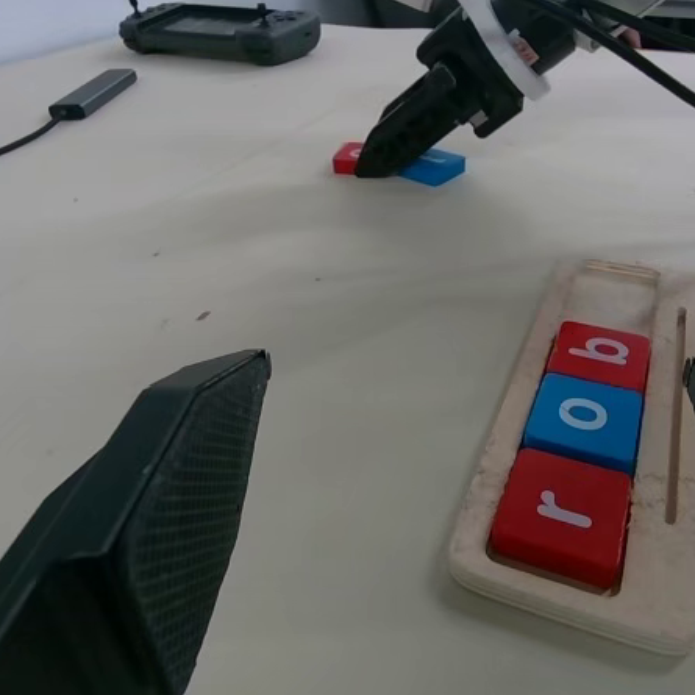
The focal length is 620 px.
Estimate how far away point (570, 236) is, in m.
0.294
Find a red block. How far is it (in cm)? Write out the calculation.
Location: (563, 514)
Edge pixels: (502, 497), (625, 535)
Span in pixels = √((625 − 502)² + (535 − 497)²) = 129 px
Actual span ≈ 3.0 cm
Distance = focal length × actual span ÷ span in pixels = 620 × 3.0 ÷ 129 = 14.4 cm
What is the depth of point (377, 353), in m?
0.224
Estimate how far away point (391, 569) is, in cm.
15.4
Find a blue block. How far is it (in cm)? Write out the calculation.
Location: (586, 420)
Edge pixels: (533, 406), (638, 435)
Span in pixels = √((638 − 533)² + (435 − 406)²) = 109 px
Actual span ≈ 3.1 cm
Distance = focal length × actual span ÷ span in pixels = 620 × 3.1 ÷ 109 = 17.6 cm
